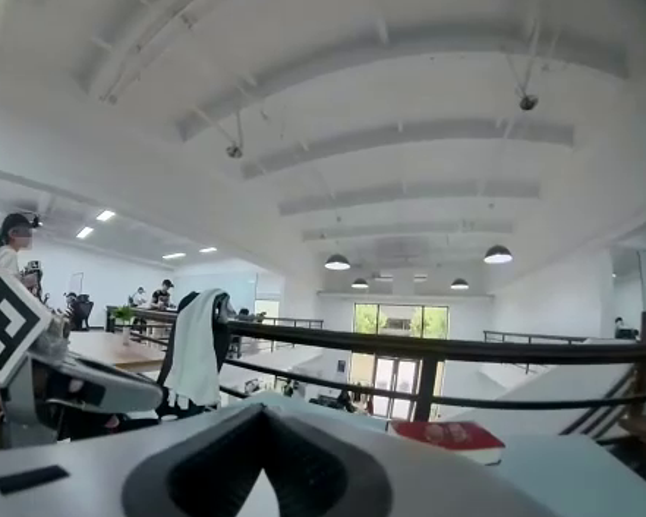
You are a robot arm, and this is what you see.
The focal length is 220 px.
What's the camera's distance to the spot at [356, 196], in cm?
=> Somewhere near 472cm.
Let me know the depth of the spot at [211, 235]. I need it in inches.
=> 137in from the camera.
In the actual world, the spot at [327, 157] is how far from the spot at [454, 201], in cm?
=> I get 280cm.
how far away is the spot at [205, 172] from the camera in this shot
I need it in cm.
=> 342cm, roughly.
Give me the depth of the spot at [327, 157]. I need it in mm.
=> I'd say 3541mm.
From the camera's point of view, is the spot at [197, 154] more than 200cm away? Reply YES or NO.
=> YES
